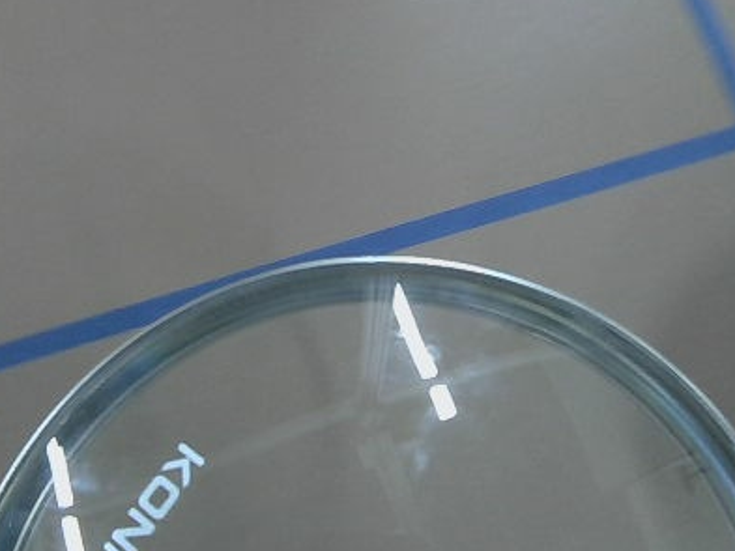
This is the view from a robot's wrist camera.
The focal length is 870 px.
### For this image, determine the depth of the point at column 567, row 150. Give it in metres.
0.362 metres

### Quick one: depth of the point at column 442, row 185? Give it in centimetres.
35.9 centimetres

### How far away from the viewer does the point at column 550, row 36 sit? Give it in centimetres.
37.0 centimetres

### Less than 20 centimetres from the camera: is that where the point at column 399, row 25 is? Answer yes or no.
No

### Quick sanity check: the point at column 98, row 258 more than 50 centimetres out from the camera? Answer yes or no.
No

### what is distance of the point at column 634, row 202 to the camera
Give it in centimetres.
36.0 centimetres

